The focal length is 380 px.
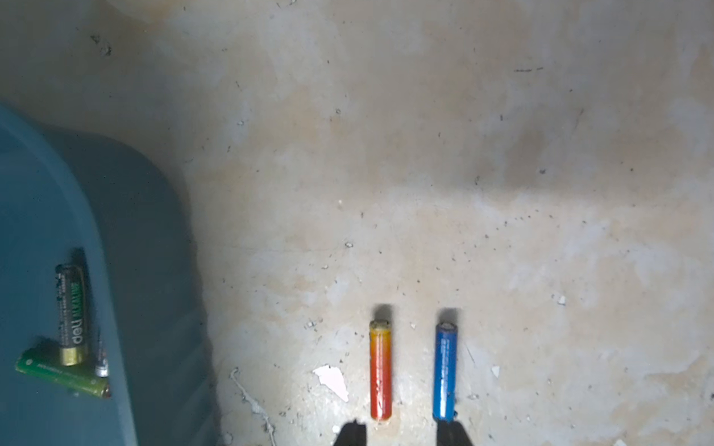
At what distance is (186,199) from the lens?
18.2 centimetres

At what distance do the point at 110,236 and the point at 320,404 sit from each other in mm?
117

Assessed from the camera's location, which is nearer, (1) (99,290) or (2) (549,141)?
(1) (99,290)

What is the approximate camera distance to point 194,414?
16.3 cm

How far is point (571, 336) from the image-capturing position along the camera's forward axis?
0.170 metres

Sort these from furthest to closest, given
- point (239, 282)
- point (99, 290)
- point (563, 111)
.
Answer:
point (239, 282), point (563, 111), point (99, 290)

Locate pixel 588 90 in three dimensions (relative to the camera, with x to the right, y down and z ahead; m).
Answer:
(0.100, -0.053, 0.159)

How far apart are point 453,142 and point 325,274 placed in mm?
80

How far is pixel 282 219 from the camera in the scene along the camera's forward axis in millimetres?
178

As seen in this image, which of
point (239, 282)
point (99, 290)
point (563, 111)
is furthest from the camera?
point (239, 282)

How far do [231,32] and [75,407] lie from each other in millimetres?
184

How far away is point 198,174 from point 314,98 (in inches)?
2.46

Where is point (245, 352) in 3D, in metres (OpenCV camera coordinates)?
(-0.053, 0.058, 0.187)

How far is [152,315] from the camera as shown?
5.49 inches

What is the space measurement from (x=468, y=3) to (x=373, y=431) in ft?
0.614

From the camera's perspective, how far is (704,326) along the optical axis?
16.3 cm

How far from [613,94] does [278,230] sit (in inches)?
6.18

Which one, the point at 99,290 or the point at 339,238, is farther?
the point at 339,238

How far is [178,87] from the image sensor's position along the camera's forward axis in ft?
0.581

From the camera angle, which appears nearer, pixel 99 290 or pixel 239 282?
pixel 99 290

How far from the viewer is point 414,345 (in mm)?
178

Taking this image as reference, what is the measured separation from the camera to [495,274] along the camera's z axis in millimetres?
171

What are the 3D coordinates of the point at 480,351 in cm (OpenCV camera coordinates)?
(5.8, 5.6, 17.5)
